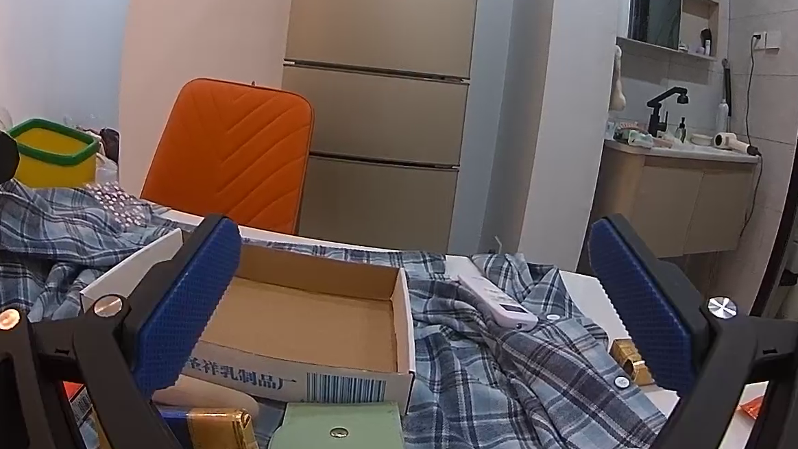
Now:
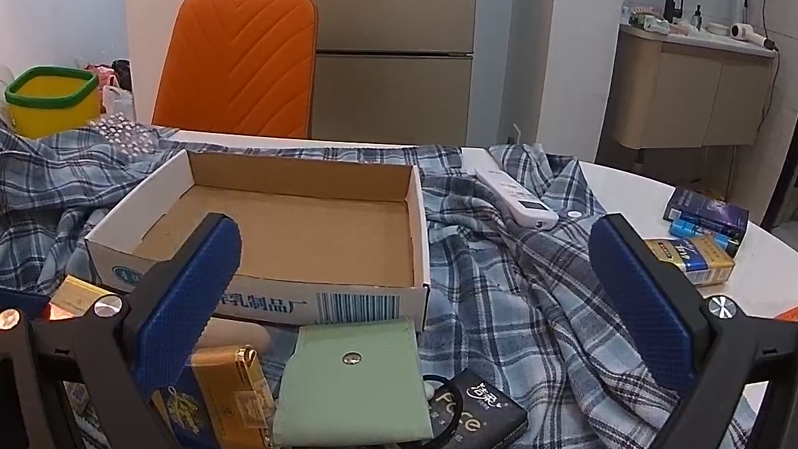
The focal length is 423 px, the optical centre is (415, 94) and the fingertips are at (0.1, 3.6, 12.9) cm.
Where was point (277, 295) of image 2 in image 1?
[267, 371]
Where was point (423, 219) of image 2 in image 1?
[408, 315]
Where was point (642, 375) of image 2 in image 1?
out of view
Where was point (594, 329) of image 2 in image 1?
[571, 417]
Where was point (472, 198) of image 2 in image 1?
[454, 301]
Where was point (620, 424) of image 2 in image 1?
out of view
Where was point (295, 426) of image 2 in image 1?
out of view
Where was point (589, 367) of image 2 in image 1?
out of view
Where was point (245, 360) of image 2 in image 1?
[241, 421]
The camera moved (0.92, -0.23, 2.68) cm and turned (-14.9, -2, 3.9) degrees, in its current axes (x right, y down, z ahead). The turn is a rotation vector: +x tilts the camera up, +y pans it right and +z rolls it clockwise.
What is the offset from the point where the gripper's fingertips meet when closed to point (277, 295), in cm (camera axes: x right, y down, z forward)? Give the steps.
In image 1: (267, 371)
Lens distortion: too large to triangulate
Estimated depth ≈ 22.3 cm
Right of the camera ≈ -8.3 cm
Down from the camera ≈ 12.0 cm
Offset = (right, down, depth) - fingertips = (-8.3, 12.0, 22.3) - (0.1, 3.6, 12.9) = (-8.4, 8.4, 9.4) cm
Between the fingers? no
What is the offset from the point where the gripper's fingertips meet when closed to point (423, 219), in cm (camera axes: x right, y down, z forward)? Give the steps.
In image 1: (408, 315)
Lens distortion: too large to triangulate
Estimated depth ≈ 30.3 cm
Right of the camera ≈ 0.6 cm
Down from the camera ≈ 9.2 cm
Offset = (right, down, depth) - fingertips = (0.6, 9.2, 30.3) - (0.1, 3.6, 12.9) = (0.5, 5.6, 17.4) cm
Between the fingers? no
